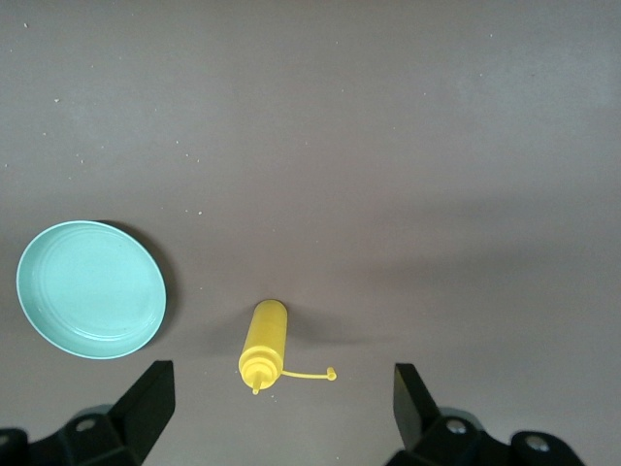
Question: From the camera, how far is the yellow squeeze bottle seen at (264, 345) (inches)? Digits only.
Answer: 15.5

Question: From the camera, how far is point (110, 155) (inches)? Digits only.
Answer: 19.1

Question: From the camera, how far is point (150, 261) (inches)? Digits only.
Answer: 19.6

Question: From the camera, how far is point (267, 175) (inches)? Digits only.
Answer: 19.3

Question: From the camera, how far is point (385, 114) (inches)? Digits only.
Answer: 18.7

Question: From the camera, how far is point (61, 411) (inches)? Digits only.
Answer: 22.6

